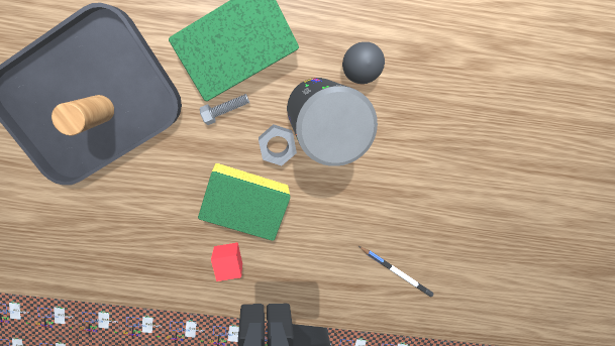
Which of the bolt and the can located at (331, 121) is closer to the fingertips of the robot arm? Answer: can
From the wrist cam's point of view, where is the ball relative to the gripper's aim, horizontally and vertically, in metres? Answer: right 0.098 and up 0.109
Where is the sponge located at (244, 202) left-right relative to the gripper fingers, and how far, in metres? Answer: left 0.020
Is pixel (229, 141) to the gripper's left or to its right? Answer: left
